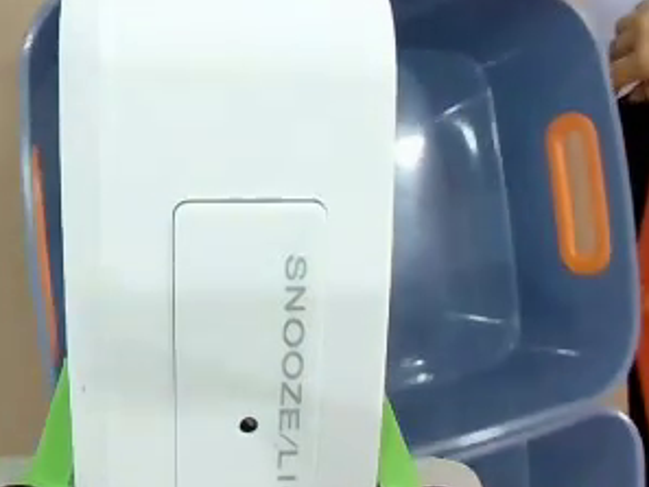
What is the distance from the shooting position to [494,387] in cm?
40.0

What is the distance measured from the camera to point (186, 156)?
9.7cm

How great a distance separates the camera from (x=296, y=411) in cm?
10.7

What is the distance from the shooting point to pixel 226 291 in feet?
0.33

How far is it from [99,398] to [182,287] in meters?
0.02

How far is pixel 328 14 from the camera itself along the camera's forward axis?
0.10m

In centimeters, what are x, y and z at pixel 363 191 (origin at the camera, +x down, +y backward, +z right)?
(-0.7, -10.3, 0.5)

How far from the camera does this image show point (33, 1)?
35.1 centimetres

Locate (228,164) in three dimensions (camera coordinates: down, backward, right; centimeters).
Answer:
(-1.0, -9.8, -1.2)

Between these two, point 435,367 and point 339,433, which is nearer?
point 339,433

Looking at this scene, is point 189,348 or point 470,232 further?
point 470,232

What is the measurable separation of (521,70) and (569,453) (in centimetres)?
21.0

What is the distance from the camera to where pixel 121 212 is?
0.10 m

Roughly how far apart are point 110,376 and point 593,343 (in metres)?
0.34

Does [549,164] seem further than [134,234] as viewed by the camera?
Yes

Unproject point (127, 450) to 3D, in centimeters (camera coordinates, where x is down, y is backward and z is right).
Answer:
(2.9, -10.3, -2.6)

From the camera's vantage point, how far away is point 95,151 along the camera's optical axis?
3.73 inches

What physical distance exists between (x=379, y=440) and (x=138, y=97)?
0.191ft

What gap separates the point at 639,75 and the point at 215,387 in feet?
1.92

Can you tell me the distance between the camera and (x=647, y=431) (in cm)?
60.8

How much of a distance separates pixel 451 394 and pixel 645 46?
0.35 metres
